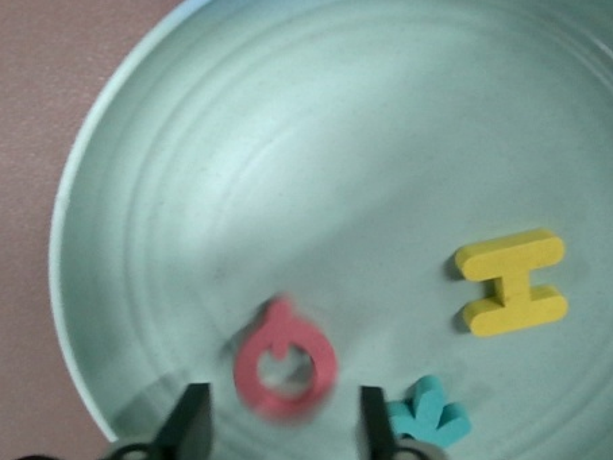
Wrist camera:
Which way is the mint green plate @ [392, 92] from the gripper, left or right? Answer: Pretty sure it's right.
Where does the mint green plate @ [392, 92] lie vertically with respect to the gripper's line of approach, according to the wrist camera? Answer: Target offset 10.3cm up.
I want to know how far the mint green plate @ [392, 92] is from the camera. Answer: Depth: 15.1cm.
